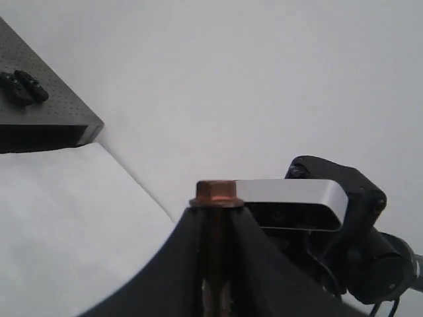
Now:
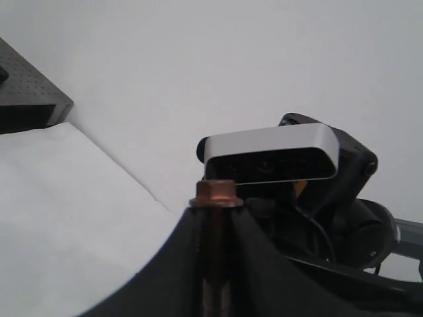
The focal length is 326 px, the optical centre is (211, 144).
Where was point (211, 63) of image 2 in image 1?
[237, 95]
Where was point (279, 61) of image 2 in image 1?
[304, 97]
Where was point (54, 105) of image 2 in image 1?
[86, 126]
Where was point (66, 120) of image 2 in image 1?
[95, 140]
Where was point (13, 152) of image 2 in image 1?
[46, 168]
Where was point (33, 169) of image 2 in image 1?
[63, 186]
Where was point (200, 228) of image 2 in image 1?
on the gripper
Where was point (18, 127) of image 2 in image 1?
[52, 145]
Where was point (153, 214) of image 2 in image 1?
hidden
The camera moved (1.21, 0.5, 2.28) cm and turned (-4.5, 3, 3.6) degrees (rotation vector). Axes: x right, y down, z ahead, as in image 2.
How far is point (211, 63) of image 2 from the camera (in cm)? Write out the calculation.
Same point in image 1: (237, 95)
Lens distortion: small
Without the rotation = (237, 95) rotated by (4.5, -3, -3.6) degrees = (216, 68)
Shift in x = 216 - 211 = 5 px, too small to triangulate
Estimated depth: about 75.8 cm
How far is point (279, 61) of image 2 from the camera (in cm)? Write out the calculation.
Same point in image 1: (304, 97)
Lens distortion: small
Without the rotation = (304, 97) rotated by (4.5, -3, -3.6) degrees = (283, 66)
Shift in y = 66 - 61 = 5 px, too small to triangulate
Estimated depth: about 71.2 cm
